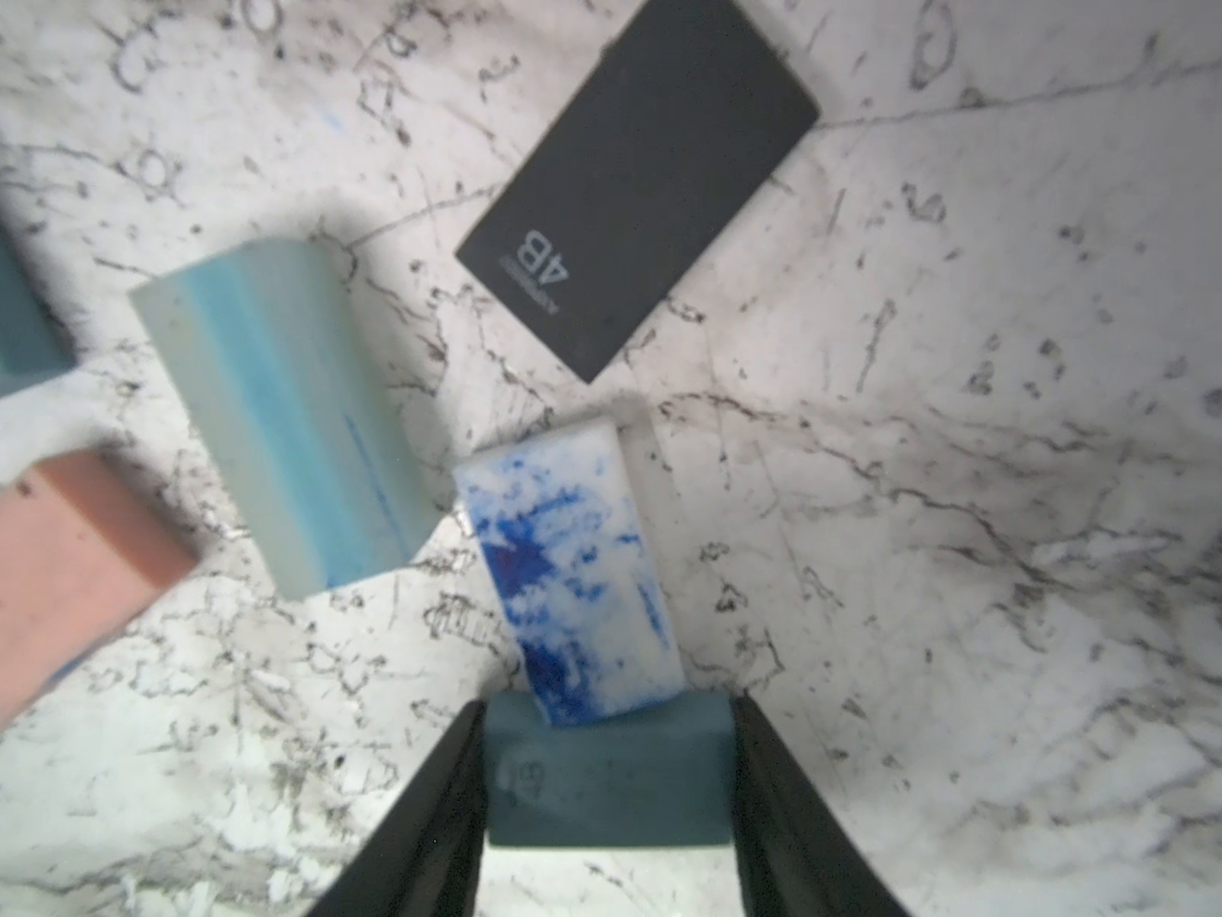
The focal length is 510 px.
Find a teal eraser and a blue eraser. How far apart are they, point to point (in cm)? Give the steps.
Teal eraser: at (625, 781), depth ≈ 8.3 cm
Blue eraser: at (548, 494), depth ≈ 7.6 cm
Difference across the image ≈ 4.5 cm
Depth difference = 8.3 - 7.6 = 0.7 cm
Distance = √(difference across the image² + depth difference²) = √(4.5² + 0.7²) = 4.6 cm
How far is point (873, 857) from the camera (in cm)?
10.3
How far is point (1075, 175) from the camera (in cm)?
7.4
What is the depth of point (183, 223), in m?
0.077
